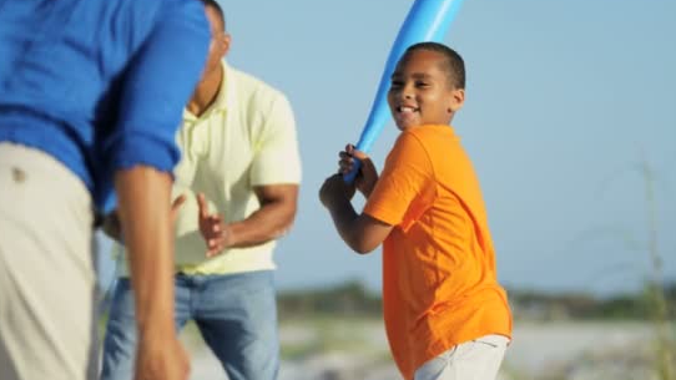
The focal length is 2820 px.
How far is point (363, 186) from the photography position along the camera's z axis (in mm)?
7946

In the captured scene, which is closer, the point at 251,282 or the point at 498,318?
the point at 498,318

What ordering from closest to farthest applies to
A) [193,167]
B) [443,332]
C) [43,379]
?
[43,379] → [443,332] → [193,167]

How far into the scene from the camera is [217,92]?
29.2 ft

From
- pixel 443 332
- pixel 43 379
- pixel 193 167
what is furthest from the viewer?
pixel 193 167

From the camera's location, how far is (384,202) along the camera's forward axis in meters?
7.23

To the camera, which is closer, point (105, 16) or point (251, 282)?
point (105, 16)

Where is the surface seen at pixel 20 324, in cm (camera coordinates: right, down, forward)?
(-41, 17, 364)

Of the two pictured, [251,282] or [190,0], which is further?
[251,282]

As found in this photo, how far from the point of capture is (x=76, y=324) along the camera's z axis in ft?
12.2

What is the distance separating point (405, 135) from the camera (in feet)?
24.4

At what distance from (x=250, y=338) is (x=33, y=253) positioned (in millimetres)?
5174

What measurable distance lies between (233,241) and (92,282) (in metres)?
4.45

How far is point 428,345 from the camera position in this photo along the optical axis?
7130 millimetres

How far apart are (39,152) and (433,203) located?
365 centimetres

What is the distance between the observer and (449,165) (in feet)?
24.1

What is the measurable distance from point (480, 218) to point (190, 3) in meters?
3.35

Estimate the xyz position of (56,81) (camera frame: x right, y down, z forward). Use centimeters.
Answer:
(-38, -15, 377)

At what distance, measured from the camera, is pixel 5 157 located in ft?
12.0

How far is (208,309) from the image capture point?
28.5 feet

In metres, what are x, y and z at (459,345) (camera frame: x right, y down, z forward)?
(0.31, 0.39, 7.07)

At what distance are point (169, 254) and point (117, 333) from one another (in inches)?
193

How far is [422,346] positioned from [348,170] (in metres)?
1.00
